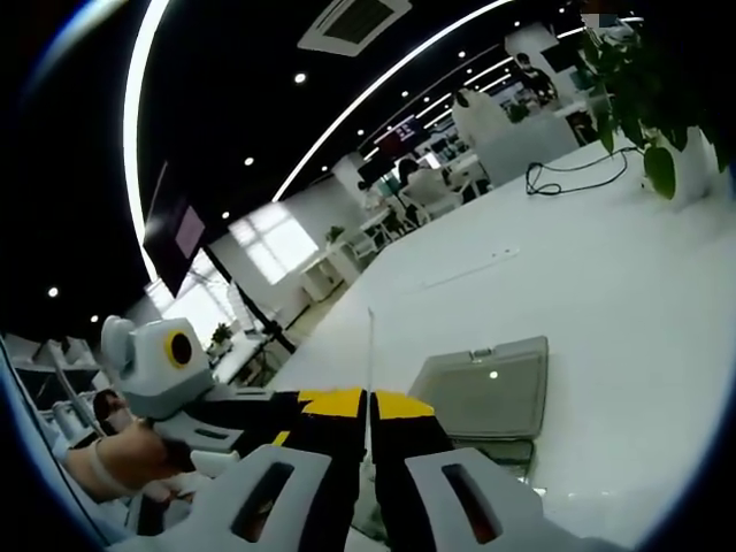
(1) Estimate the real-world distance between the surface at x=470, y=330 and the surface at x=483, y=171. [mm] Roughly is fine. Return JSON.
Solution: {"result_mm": 2434}
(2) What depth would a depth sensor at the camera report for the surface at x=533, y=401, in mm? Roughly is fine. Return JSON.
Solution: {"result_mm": 161}
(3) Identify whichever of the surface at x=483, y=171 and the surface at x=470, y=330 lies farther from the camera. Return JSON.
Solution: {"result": "surface at x=483, y=171"}
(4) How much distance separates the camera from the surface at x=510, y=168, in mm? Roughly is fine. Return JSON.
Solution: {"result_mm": 839}
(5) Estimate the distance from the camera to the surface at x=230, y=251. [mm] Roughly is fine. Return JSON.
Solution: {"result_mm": 4470}
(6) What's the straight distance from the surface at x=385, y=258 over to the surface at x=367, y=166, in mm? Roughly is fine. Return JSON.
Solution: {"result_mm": 3011}
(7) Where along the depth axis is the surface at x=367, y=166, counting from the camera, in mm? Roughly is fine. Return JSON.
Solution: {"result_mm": 3575}
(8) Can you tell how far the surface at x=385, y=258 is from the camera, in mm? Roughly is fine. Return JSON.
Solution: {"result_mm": 1114}
